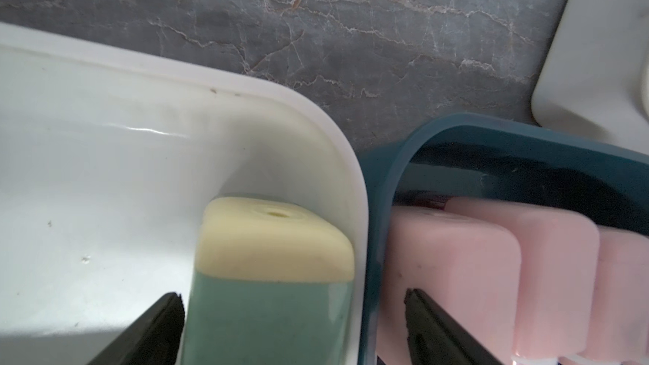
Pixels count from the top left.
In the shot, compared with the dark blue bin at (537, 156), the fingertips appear lower.
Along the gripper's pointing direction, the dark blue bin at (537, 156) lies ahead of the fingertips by 8.8 centimetres.
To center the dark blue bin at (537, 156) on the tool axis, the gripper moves 16.0 centimetres right and 2.3 centimetres up.
